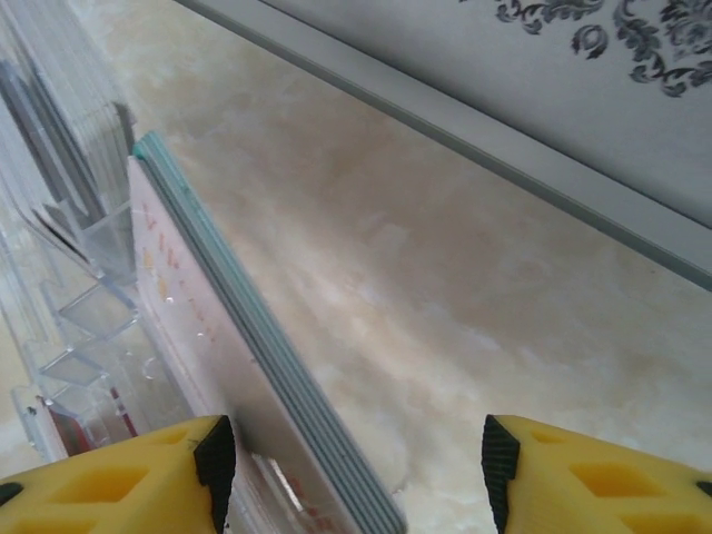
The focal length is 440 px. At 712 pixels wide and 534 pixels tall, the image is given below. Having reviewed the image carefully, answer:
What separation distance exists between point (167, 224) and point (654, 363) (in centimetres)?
18.4

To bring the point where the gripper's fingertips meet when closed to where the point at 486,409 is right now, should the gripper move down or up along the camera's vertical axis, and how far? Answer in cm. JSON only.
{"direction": "down", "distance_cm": 1.9}

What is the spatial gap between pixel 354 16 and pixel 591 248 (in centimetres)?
16.6

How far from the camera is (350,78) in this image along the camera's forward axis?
8.94 inches

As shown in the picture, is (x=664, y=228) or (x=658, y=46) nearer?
(x=658, y=46)

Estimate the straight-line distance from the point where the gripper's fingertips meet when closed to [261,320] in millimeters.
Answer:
36

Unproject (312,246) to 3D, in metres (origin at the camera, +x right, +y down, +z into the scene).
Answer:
(-0.020, -0.012, 0.199)

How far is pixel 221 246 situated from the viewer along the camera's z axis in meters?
0.081

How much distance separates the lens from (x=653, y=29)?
153mm

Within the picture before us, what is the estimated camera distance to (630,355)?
173mm

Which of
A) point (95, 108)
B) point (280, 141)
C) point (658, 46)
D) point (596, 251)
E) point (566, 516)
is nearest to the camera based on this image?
point (566, 516)

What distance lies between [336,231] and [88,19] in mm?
201

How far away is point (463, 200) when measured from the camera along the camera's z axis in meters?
0.199

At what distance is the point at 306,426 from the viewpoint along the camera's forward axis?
0.072 meters

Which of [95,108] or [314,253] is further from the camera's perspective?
[314,253]

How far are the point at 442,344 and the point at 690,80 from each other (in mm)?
135

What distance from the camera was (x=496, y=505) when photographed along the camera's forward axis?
0.086 m

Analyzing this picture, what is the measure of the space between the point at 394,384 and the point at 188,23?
226mm

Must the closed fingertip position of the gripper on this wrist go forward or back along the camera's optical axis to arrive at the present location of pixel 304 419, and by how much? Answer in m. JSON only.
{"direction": "back", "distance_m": 0.021}

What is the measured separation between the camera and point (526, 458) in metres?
0.072

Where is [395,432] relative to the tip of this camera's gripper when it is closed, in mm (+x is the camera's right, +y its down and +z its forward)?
(15, 28, 79)

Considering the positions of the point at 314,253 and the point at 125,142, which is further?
the point at 314,253

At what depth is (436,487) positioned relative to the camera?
0.166m

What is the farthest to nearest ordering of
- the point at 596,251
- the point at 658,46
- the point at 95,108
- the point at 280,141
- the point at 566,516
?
the point at 280,141 → the point at 596,251 → the point at 658,46 → the point at 95,108 → the point at 566,516

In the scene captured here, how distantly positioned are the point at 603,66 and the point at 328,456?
18.5cm

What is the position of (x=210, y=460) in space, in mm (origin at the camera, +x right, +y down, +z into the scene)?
(-27, 35, 81)

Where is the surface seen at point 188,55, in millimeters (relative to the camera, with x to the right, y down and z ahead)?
(-92, -119, 238)
